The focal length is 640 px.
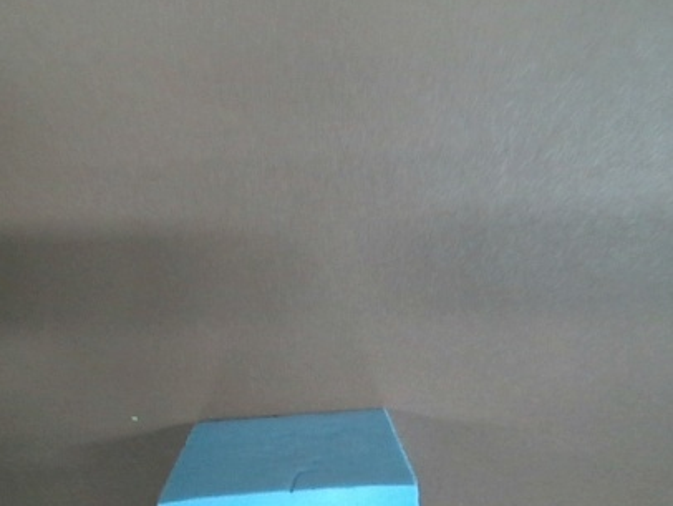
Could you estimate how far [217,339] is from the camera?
0.195 m

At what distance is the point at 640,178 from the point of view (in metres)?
0.199

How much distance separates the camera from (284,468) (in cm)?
15.1

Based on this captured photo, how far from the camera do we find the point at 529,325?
0.200 metres

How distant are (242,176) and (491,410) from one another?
10.5 centimetres

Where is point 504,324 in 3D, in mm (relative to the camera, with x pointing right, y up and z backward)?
(52, -22, -199)

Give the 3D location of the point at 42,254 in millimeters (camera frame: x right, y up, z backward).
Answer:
(-90, 0, -191)

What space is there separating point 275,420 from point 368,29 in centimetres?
11.9

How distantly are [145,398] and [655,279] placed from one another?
0.162 m

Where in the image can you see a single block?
(287,493)

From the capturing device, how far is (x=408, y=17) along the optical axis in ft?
0.632

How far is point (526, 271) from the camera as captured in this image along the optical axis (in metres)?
0.199

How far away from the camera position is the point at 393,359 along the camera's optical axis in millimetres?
198

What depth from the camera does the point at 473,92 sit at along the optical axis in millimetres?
195
